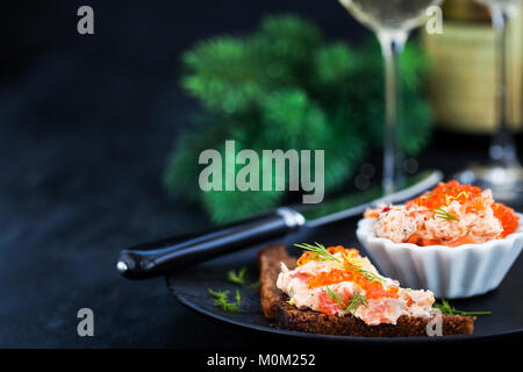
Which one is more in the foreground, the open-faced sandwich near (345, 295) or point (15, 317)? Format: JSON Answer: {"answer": "open-faced sandwich near (345, 295)"}
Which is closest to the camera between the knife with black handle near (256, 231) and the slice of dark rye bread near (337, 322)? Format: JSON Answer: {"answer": "slice of dark rye bread"}
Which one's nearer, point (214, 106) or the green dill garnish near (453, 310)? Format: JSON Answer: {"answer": "green dill garnish near (453, 310)"}
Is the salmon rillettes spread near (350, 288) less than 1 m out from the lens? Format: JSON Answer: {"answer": true}
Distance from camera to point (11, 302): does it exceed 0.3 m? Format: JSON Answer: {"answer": true}
